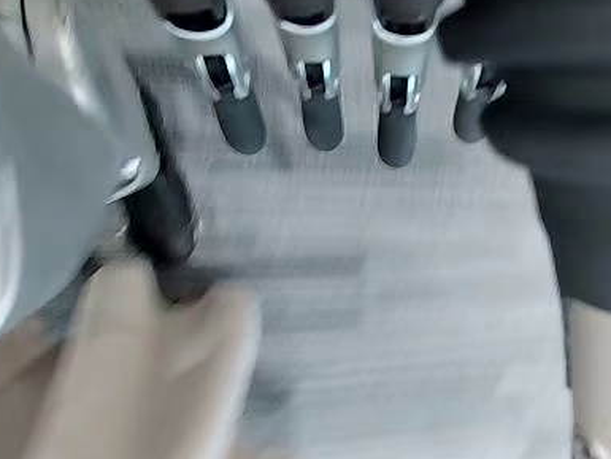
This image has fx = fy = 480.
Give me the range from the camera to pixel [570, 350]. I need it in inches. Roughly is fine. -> approx. 4 in
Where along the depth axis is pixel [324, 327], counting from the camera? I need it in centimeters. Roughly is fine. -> approx. 65 cm
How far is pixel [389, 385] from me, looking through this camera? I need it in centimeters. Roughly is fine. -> approx. 67 cm
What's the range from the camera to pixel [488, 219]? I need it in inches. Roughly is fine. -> approx. 26 in
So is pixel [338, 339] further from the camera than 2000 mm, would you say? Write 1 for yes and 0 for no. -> 0
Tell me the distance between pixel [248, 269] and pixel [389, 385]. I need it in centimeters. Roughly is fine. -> approx. 26 cm
